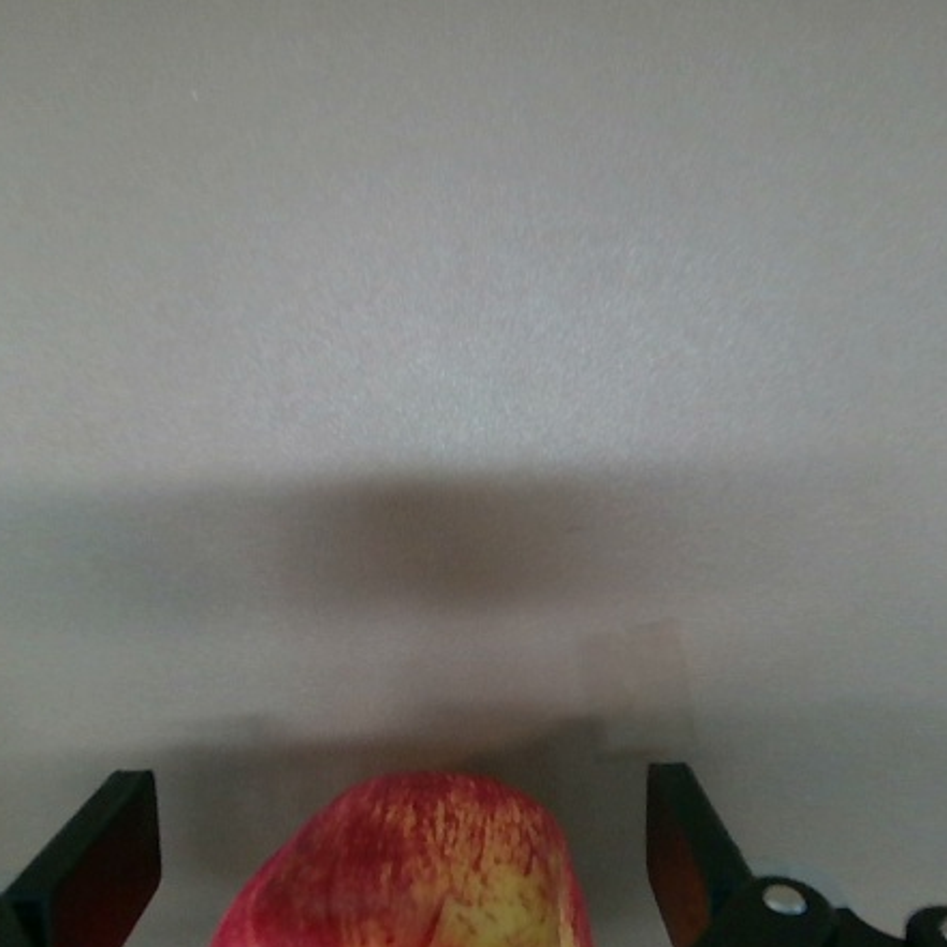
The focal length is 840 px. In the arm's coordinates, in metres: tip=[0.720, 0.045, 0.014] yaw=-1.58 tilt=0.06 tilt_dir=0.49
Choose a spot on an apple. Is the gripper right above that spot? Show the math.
Apple: at (409, 879)
Where the gripper would land: (407, 785)
Gap right in the picture ≈ 0.003 m
Gap up in the picture ≈ -0.006 m
Picture right, in the arm's axes = (cos(yaw), sin(yaw)) = (cos(-1.58), sin(-1.58)) = (-0.009, -1.000)
Picture up, in the arm's axes = (-sin(yaw), cos(yaw)) = (1.000, -0.009)
Move = gap right × picture right + gap up × picture up = 0.003 × (-0.009, -1.000) + (-0.006) × (1.000, -0.009) = (-0.006, -0.003) m
Target = tip + move = (0.720, 0.045) + (-0.006, -0.003) = (0.714, 0.042) m
Length of the move = √((-0.006)² + (-0.003)²) = 0.007 m
Lined up (within 0.02 m)? 0.007 < 0.02, so yes
